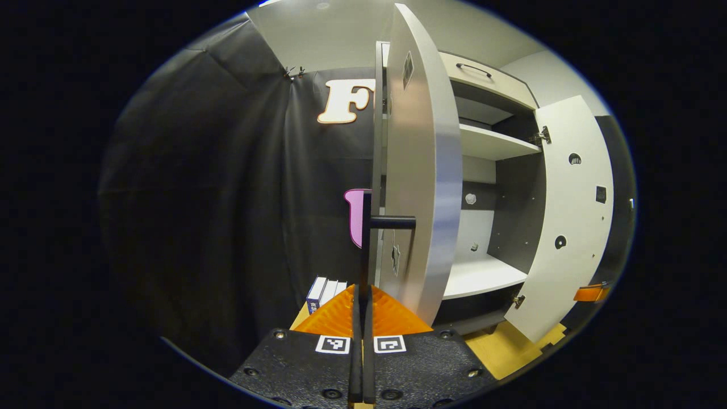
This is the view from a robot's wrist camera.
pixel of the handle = [365, 244]
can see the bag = 0.
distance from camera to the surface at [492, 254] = 21cm.
